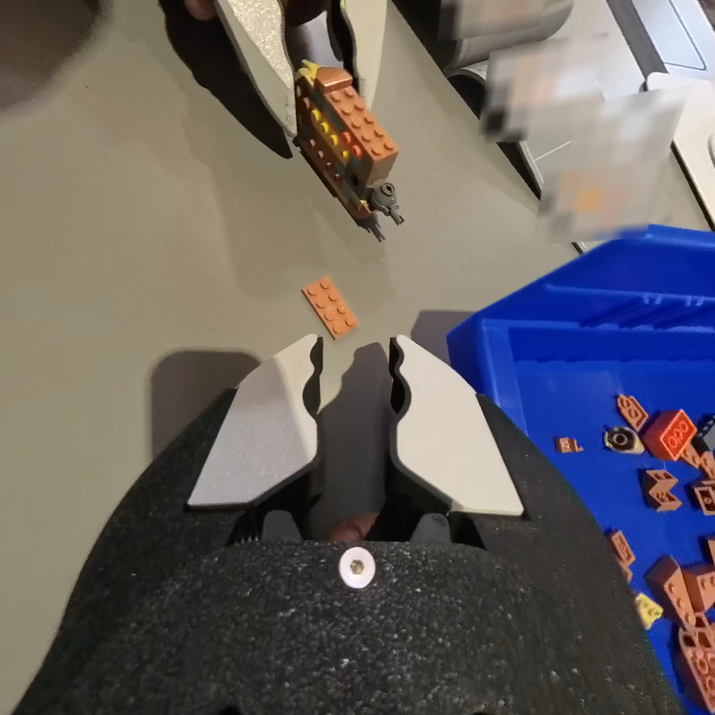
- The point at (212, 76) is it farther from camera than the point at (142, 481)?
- Yes
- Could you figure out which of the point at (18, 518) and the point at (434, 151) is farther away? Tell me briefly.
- Probably the point at (434, 151).
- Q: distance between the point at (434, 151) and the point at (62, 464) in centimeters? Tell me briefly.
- approx 27 cm
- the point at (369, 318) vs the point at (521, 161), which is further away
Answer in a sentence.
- The point at (521, 161) is deeper.
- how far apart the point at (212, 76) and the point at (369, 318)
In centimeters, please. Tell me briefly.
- Best guess: 17 cm.
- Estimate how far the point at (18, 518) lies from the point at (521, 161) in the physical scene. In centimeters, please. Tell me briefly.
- ~35 cm
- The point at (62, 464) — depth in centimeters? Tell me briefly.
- 12 cm from the camera.
